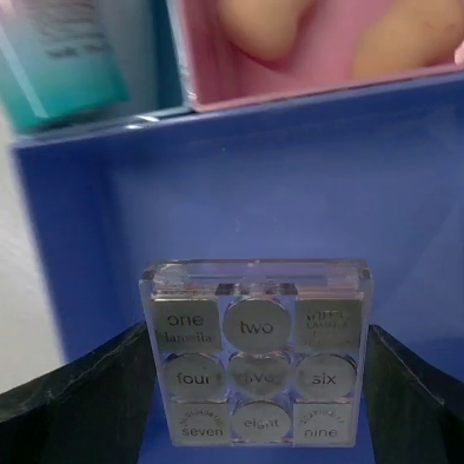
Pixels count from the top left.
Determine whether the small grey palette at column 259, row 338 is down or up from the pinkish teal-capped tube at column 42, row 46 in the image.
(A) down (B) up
(A)

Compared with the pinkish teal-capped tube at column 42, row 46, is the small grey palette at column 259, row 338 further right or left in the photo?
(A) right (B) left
(A)

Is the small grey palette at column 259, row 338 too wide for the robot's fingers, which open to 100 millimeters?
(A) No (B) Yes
(A)

